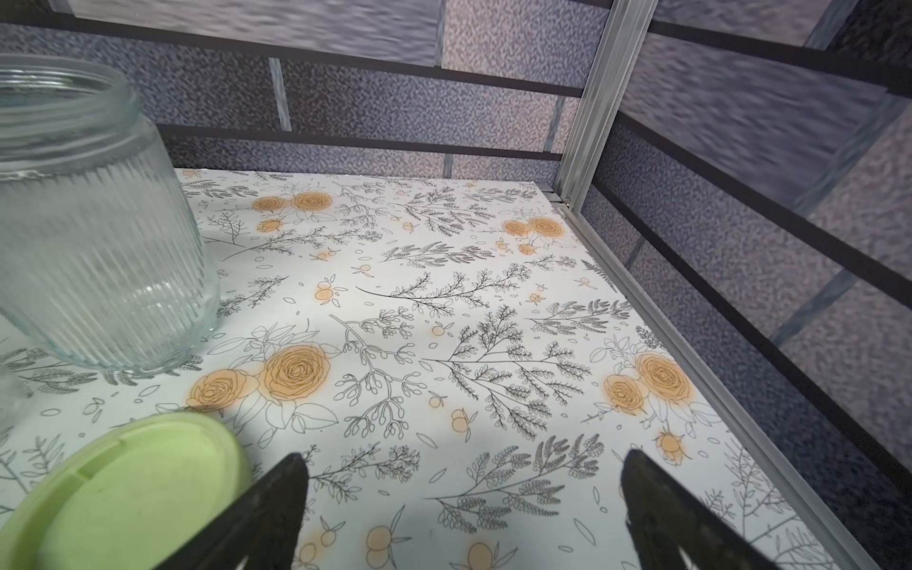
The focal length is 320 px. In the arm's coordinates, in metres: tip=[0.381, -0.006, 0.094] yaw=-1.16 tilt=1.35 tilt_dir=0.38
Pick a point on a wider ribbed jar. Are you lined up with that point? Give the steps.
Wider ribbed jar: at (109, 283)
Going straight down, the gripper lands at: (439, 552)
Gap right in the image ≈ -0.158 m
Gap up in the image ≈ 0.067 m
Image right, in the arm's axes = (cos(yaw), sin(yaw)) = (cos(-1.16), sin(-1.16)) = (0.399, -0.917)
Image up, in the arm's axes = (-sin(yaw), cos(yaw)) = (0.917, 0.399)
Move = gap right × image right + gap up × image up = -0.158 × (0.399, -0.917) + 0.067 × (0.917, 0.399) = (-0.002, 0.172) m
Goal = tip + move = (0.381, -0.006) + (-0.002, 0.172) = (0.379, 0.166) m
Distance to move = √((-0.002)² + 0.172²) = 0.172 m
Lined up (within 0.02 m)? 0.172 ≥ 0.02, so no
